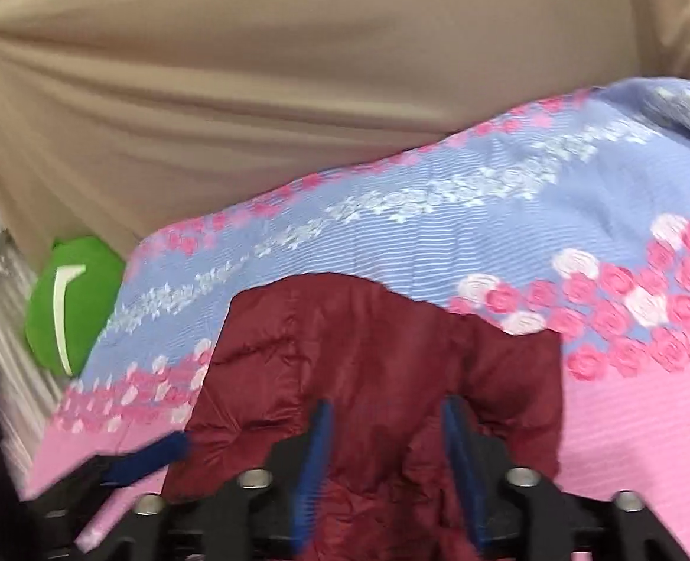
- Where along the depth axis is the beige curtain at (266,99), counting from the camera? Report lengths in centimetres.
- ~44.8 cm
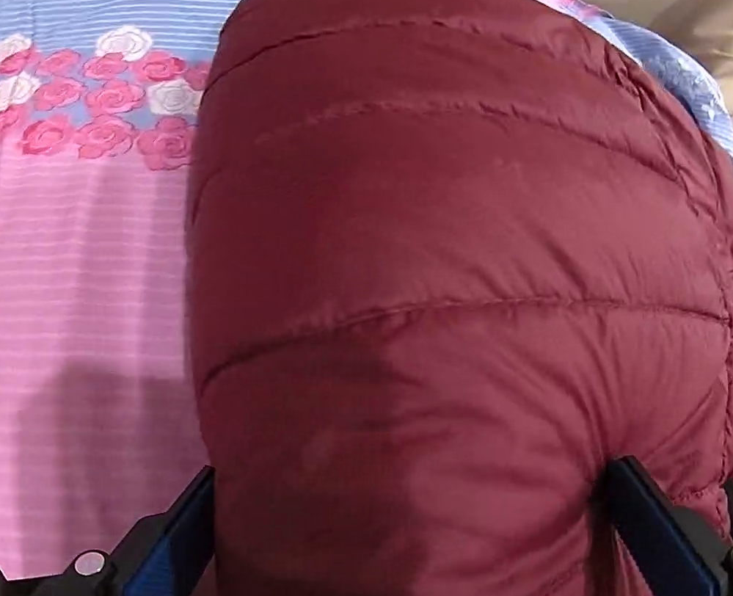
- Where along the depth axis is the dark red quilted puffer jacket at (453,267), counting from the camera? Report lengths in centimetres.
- ~9.0 cm
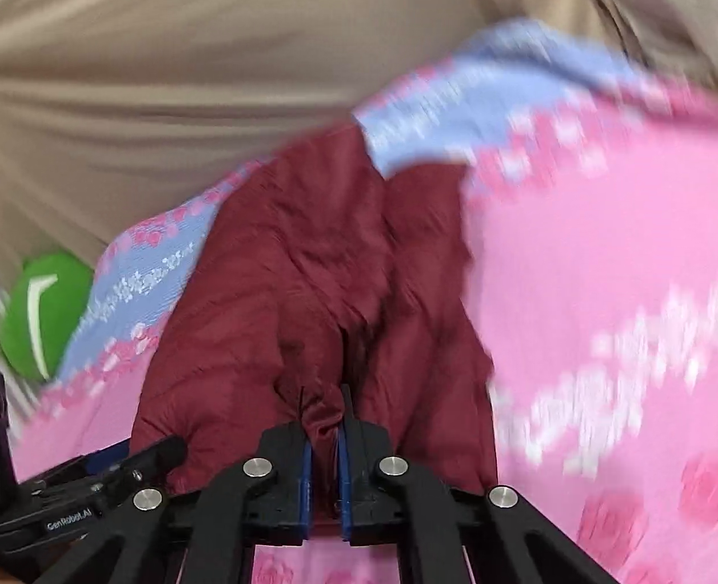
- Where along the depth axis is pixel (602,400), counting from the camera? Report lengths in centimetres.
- ~14.8 cm
